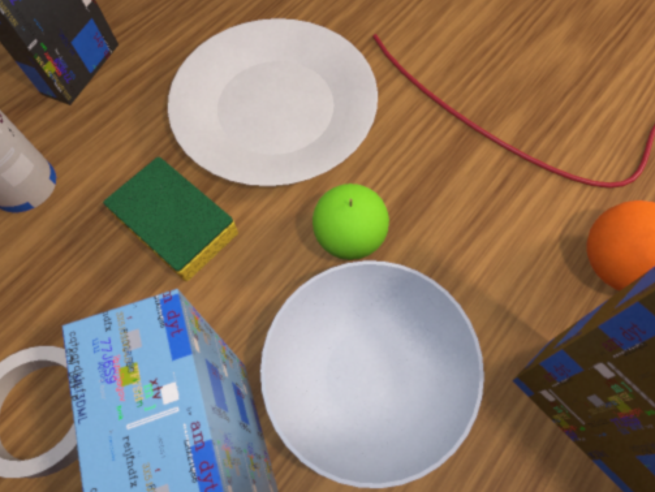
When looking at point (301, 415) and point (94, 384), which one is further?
point (301, 415)

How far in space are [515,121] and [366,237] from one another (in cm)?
23.7

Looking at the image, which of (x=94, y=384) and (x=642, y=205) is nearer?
(x=94, y=384)

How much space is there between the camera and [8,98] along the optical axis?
60.2cm

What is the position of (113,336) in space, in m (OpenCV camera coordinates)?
(-0.107, 0.045, 0.279)

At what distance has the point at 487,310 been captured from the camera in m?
0.49

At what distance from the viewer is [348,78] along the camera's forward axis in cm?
58.3

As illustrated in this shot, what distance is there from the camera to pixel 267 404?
0.42 m

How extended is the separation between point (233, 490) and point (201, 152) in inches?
13.94

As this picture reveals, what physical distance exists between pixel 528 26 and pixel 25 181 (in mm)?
566

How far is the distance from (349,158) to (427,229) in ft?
0.37

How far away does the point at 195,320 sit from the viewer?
0.31 m

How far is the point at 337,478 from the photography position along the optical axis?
397mm

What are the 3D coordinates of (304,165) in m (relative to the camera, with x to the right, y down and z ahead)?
(-0.023, -0.080, 0.538)

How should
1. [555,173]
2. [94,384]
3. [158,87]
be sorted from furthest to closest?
1. [158,87]
2. [555,173]
3. [94,384]

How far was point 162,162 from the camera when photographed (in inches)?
20.64

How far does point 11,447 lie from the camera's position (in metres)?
0.46
